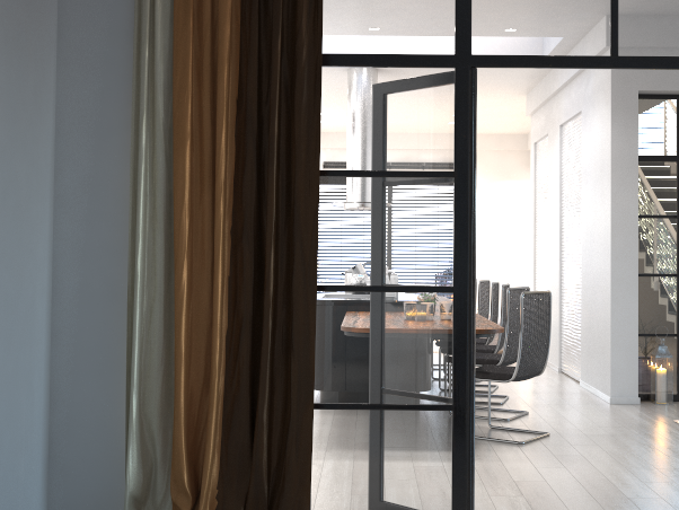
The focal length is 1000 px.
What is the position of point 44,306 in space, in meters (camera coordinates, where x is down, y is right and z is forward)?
(0.21, -1.23, 4.19)

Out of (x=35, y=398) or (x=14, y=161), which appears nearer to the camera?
(x=14, y=161)

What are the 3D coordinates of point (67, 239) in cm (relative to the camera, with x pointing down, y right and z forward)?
(-7, -116, 428)

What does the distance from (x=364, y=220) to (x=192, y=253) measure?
31.2 inches

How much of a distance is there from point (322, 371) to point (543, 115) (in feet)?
26.9

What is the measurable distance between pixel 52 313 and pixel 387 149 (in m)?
1.61

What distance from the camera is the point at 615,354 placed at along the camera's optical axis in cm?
858

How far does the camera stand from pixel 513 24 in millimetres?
4447

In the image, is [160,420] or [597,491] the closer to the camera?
[160,420]

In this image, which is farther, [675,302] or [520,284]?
[520,284]

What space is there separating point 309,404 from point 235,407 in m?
0.33

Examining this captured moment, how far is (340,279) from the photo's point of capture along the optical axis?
4.47 metres

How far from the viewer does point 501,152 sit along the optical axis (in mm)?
16939

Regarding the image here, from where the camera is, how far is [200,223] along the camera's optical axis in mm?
4192

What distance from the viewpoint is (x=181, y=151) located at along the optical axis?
13.6ft

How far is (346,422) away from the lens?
176 inches

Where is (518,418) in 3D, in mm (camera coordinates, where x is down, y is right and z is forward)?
(1264, 1389, 7785)

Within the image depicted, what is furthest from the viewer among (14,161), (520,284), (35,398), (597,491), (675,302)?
(520,284)

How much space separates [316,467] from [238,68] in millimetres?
1780

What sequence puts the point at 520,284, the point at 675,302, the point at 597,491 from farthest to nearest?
the point at 520,284, the point at 675,302, the point at 597,491

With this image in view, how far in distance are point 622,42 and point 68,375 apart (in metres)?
2.83

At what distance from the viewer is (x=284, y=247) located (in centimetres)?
415

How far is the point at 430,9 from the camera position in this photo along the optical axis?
4.46 metres
